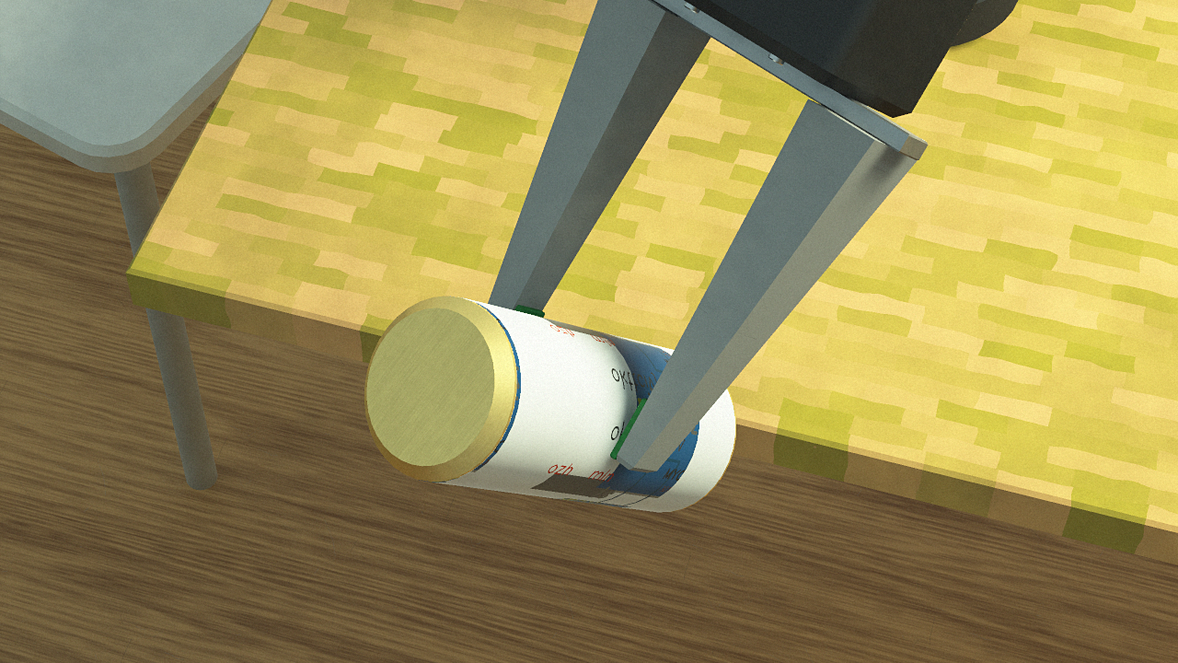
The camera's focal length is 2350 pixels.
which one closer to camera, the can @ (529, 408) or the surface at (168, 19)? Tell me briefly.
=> Should be the can @ (529, 408).
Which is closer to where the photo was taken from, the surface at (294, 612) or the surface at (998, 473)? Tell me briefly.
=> The surface at (998, 473), I think.
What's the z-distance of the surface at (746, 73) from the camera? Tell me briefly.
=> 118 centimetres from the camera.
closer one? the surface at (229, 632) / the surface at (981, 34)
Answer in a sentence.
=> The surface at (981, 34) is nearer the lens.
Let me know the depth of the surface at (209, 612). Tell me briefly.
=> 201 centimetres.
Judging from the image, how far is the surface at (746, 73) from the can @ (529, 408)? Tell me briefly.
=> Around 56 centimetres.
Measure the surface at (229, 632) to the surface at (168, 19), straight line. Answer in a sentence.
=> The distance is about 54 centimetres.
